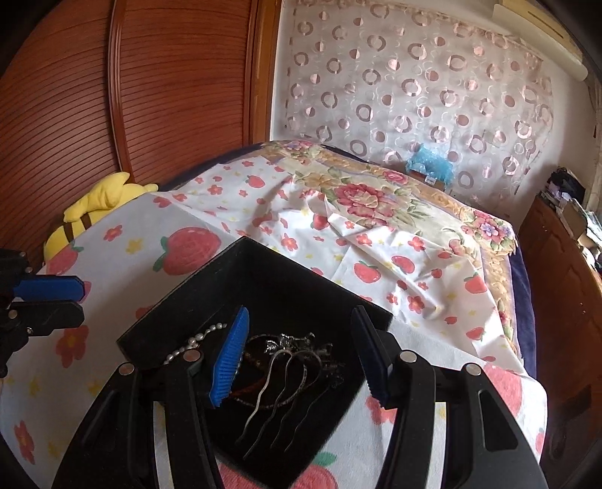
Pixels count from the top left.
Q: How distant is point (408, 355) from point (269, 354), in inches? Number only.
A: 4.1
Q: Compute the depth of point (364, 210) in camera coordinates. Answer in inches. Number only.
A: 33.7
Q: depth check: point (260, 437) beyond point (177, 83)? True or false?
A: False
